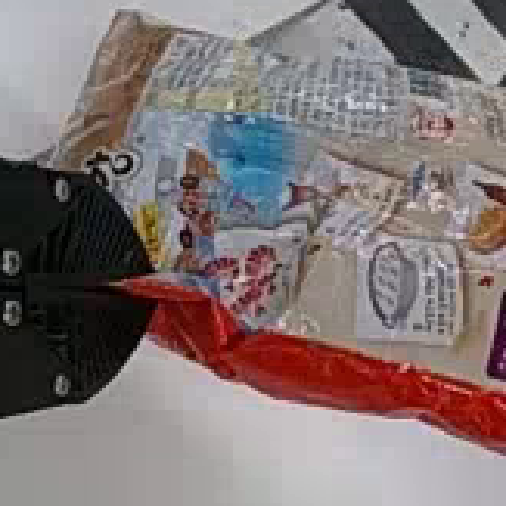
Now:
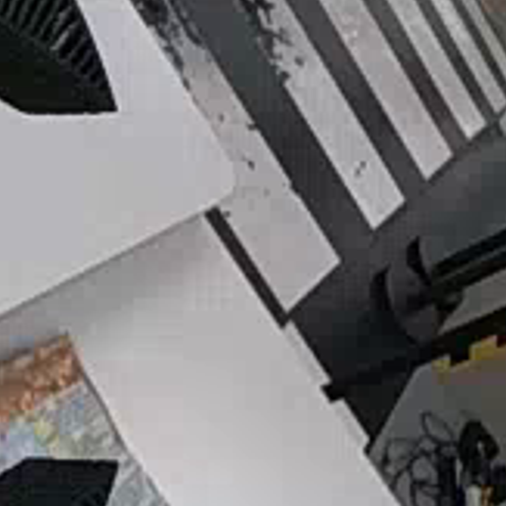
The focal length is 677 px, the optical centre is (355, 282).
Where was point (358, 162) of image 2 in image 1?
[461, 23]
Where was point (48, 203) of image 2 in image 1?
out of view
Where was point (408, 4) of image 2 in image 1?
out of view
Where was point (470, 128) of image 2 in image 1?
out of view
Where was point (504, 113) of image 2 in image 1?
out of view
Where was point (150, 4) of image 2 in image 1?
out of view
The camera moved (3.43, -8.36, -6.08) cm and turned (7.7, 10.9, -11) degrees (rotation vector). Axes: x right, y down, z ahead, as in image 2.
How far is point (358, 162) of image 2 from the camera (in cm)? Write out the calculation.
In image 1: (461, 23)
Lens distortion: small
Corrected for the turn = (461, 23) rotated by (-7.7, -10.9, 11) degrees = (367, 137)
Shift in y = 137 - 162 = -25 px
Pixels from centre = 137 - 282 = -145 px
Depth = (focal length * move down - pixels from centre * move ahead) / shift = (677 * (-8.36) - (-145) * (-6.08)) / (-25) = (-5659.72 - 881.6) / (-25) = -6541.32 / (-25) = 261.7 cm
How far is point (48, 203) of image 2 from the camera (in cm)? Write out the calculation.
In image 1: out of view, so can't triangulate
Depth by eye ≈ 42.0 cm
